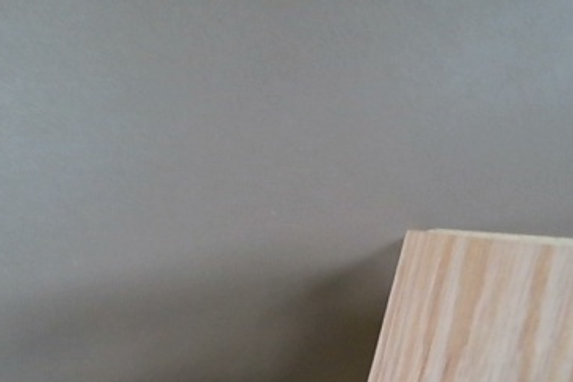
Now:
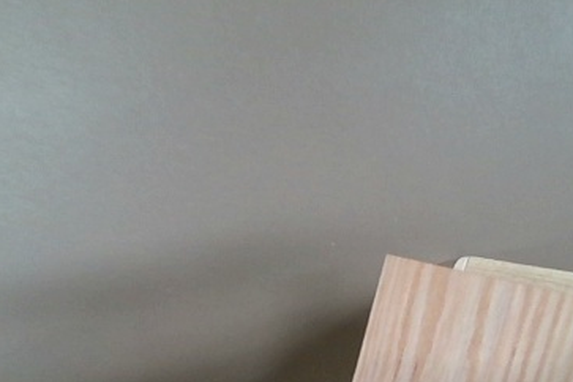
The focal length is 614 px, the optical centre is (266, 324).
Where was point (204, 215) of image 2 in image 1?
[115, 180]
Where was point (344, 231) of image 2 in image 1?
[286, 202]
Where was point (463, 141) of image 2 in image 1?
[425, 99]
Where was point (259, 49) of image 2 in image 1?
out of view
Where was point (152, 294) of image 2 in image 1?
[54, 272]
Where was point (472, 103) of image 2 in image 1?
[436, 55]
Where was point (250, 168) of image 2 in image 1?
[169, 125]
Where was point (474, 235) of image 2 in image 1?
[441, 210]
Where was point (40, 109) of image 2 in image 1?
out of view
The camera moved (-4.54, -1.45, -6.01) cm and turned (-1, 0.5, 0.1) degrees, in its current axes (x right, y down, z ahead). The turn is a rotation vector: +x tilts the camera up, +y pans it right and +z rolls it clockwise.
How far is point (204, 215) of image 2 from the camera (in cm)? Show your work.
Same point in image 1: (115, 180)
Lens distortion: small
Corrected for the turn = (115, 180) rotated by (1, -0.5, -0.1) degrees = (108, 169)
Disparity in x = 108 - 204 = -96 px
Pixels from centre = 108 - 266 = -158 px
Depth = (focal length * move right - pixels from centre * move ahead) / disparity = (614 * (-4.54) - (-158) * (-6.01)) / (-96) = (-2787.56 - 949.58) / (-96) = -3737.14 / (-96) = 38.9 cm
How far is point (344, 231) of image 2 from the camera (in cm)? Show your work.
Same point in image 1: (286, 202)
Lens distortion: small
Corrected for the turn = (286, 202) rotated by (1, -0.5, -0.1) degrees = (280, 191)
Disparity in x = 280 - 344 = -64 px
Pixels from centre = 280 - 266 = 14 px
Depth = (focal length * move right - pixels from centre * move ahead) / disparity = (614 * (-4.54) - 14 * (-6.01)) / (-64) = (-2787.56 - (-84.14)) / (-64) = -2703.42 / (-64) = 42.2 cm
